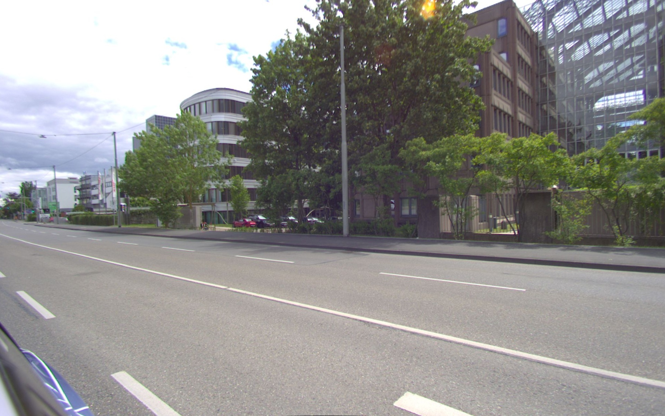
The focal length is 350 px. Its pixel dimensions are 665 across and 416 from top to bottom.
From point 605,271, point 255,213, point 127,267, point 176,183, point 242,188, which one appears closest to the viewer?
point 605,271

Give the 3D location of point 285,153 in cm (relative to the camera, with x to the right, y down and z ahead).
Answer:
(-287, -354, 2343)

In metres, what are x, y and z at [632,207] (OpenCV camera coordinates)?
(9.57, 0.01, 10.83)

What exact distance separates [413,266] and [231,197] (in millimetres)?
41162

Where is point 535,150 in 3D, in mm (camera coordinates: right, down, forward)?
(7539, -1980, 12483)

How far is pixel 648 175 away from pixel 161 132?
3080 centimetres

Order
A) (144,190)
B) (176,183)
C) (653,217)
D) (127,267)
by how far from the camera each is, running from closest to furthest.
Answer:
(127,267) → (653,217) → (176,183) → (144,190)

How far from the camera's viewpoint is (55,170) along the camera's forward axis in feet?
201

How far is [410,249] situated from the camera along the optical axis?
12.1 meters

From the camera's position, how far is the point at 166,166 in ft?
108

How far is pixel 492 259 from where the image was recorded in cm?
969

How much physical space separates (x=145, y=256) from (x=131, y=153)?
23.0m

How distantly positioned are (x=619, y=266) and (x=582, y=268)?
2.29 ft

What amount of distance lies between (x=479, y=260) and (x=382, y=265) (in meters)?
2.85

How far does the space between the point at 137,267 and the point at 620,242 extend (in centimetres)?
1538

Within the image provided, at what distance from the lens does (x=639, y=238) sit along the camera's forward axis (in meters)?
13.1

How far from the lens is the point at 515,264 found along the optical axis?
9.18 meters

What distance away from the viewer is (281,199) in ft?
71.5

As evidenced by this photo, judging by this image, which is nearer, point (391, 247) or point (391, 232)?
point (391, 247)

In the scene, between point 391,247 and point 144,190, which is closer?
point 391,247

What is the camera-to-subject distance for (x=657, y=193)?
12120 mm

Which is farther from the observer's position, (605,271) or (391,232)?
(391,232)

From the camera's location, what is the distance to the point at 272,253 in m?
12.9
